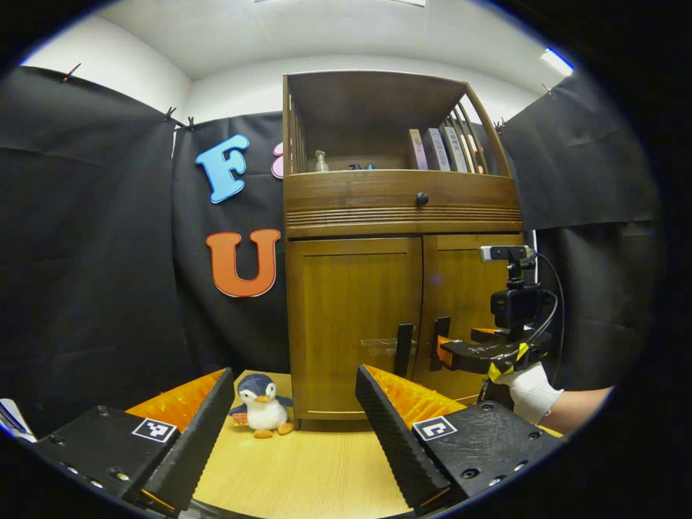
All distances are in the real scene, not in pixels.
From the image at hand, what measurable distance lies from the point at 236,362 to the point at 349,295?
2.510 ft

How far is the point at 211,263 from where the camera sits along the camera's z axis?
2.866 feet

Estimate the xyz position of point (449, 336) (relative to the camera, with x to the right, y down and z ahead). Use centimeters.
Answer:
(22.7, 18.0, 47.1)

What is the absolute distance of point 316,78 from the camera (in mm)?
495

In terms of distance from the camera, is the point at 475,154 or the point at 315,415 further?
the point at 475,154

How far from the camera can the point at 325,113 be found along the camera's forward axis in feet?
2.219

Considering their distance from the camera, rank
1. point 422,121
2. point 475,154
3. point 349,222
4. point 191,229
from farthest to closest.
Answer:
point 191,229
point 422,121
point 475,154
point 349,222

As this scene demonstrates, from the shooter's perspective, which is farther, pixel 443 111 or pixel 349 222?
pixel 443 111

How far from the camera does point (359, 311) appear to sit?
45.8 cm

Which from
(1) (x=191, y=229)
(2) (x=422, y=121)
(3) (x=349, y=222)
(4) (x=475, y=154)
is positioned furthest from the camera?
(1) (x=191, y=229)

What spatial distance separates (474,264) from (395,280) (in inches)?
7.00

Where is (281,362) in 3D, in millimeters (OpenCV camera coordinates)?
(-250, 481, 901)

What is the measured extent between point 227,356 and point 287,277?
0.729 metres

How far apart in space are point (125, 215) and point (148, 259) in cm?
20.5

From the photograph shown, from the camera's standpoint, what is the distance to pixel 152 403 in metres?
0.069

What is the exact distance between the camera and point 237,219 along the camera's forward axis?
87.4 cm

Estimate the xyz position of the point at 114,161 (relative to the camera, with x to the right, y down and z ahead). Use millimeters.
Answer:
(-774, -405, 498)

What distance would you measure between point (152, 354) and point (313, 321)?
0.695 m

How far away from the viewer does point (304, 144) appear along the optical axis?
2.304ft

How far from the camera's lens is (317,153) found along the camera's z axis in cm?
73.7

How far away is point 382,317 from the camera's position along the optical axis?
461 mm

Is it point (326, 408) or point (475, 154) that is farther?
point (475, 154)

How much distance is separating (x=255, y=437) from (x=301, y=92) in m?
1.092
